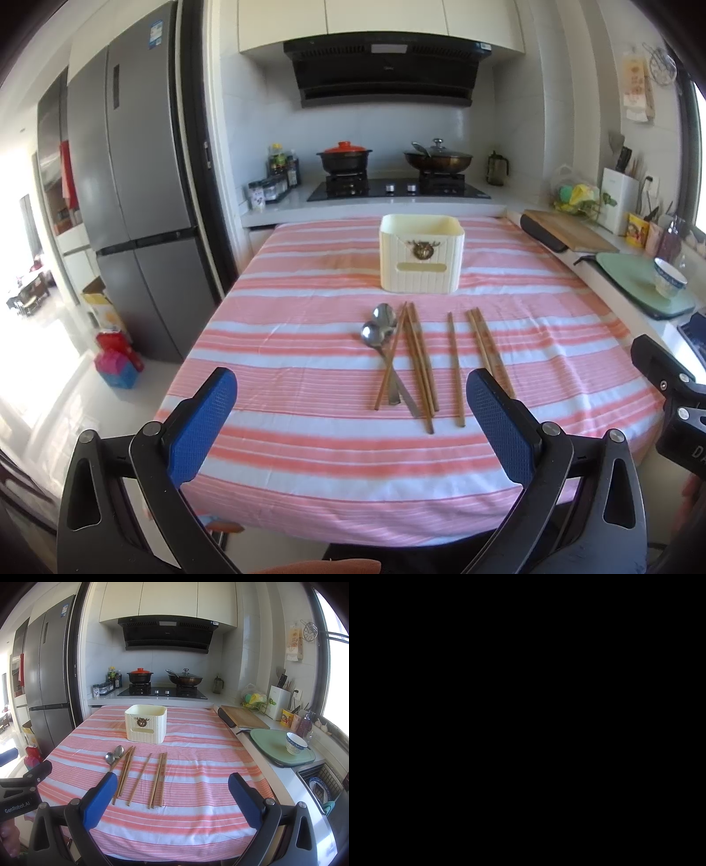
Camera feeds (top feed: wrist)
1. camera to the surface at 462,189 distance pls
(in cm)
108.2 cm
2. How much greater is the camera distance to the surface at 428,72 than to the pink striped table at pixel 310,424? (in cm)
64.0 cm
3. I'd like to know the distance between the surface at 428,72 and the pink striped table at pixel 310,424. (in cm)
143.6 cm
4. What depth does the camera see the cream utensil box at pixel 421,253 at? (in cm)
48.8 cm
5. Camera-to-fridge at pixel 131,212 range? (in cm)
88.5 cm
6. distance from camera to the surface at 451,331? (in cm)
43.3 cm
